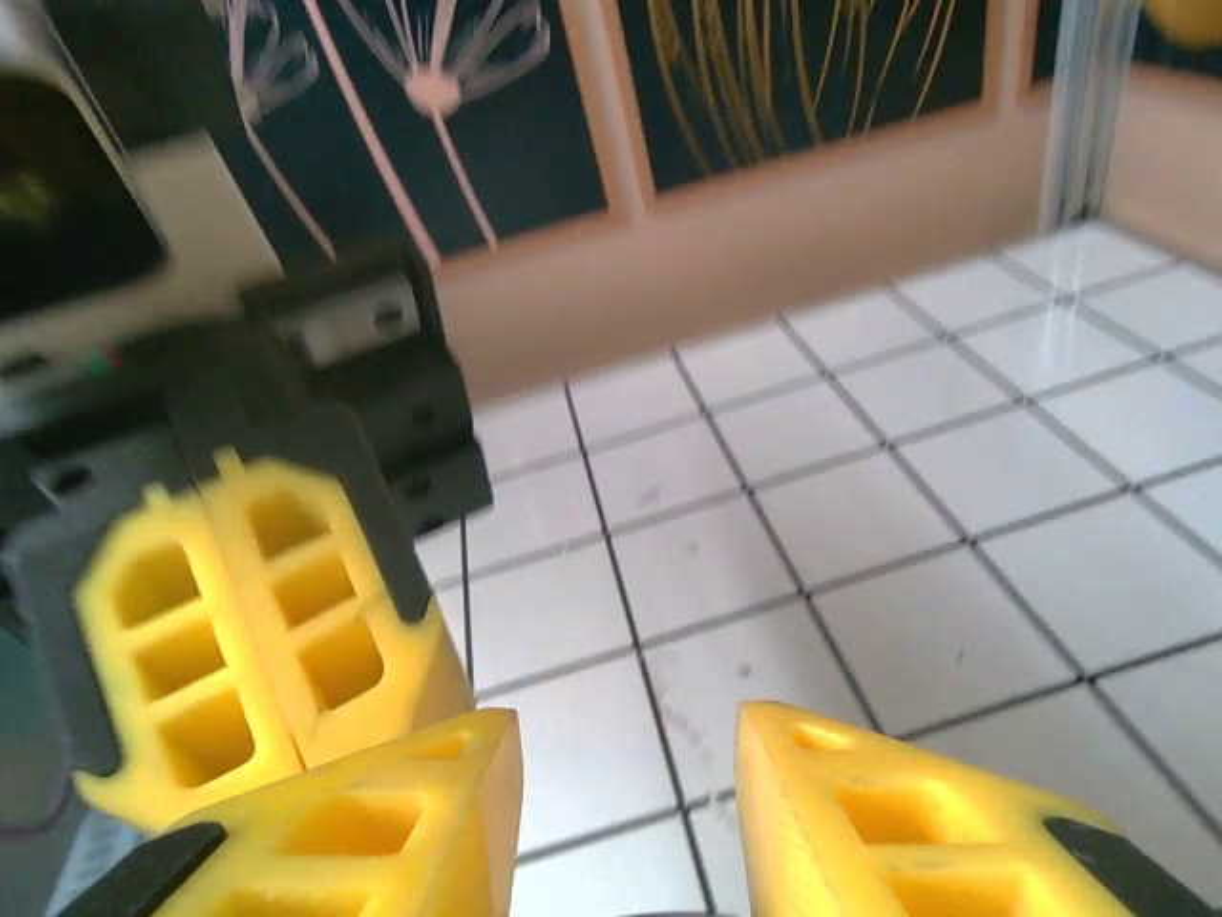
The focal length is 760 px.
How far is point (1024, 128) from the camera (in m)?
0.69
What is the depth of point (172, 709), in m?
0.10
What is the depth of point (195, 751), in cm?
10.4
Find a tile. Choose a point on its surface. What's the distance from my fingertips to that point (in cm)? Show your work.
Where the fingertips would meet: at (627, 745), depth ≈ 9.3 cm
Tile: at (940, 648), depth ≈ 38.4 cm
Ahead = object depth - fingertip depth = 38.4 - 9.3 = 29.1 cm
Right of the fingertips ≈ 16.7 cm
Down from the fingertips ≈ 5.9 cm
Straight-line distance = √(ahead² + right² + down²) = √(29.1² + 16.7² + 5.9²) = 34.1 cm
